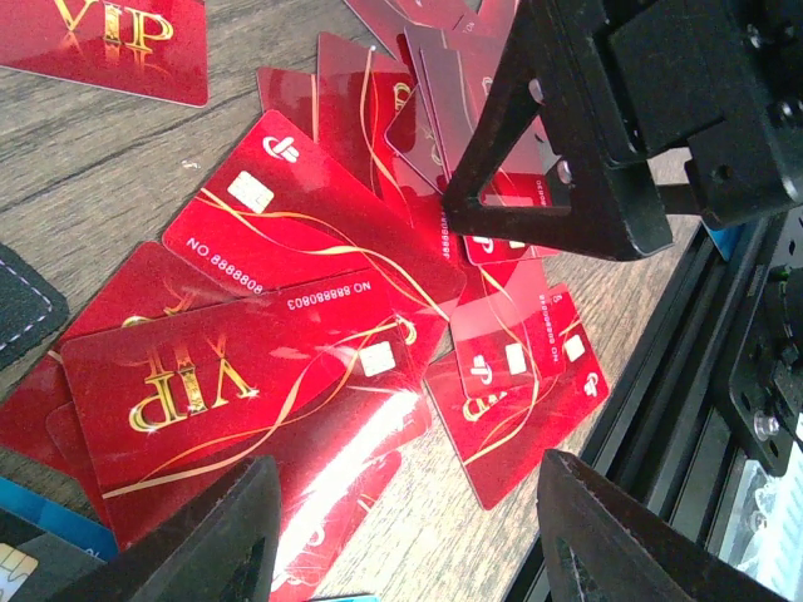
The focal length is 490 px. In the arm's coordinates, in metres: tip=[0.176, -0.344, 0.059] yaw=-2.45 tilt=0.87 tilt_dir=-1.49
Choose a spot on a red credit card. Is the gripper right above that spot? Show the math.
Red credit card: pixel (503, 432)
Where the gripper would land: (313, 469)
Gap right in the picture ≈ 0.074 m
Gap up in the picture ≈ 0.009 m
Picture right, in the arm's axes = (cos(yaw), sin(yaw)) = (cos(-2.45), sin(-2.45)) = (-0.770, -0.638)
Picture up, in the arm's axes = (-sin(yaw), cos(yaw)) = (0.638, -0.770)
Move = gap right × picture right + gap up × picture up = 0.074 × (-0.770, -0.638) + 0.009 × (0.638, -0.770) = (-0.051, -0.054) m
Target = tip + move = (0.176, -0.344) + (-0.051, -0.054) = (0.125, -0.398) m
Length of the move = √((-0.051)² + (-0.054)²) = 0.074 m
Lined up (within 0.02 m)? 0.074 ≥ 0.02, so no
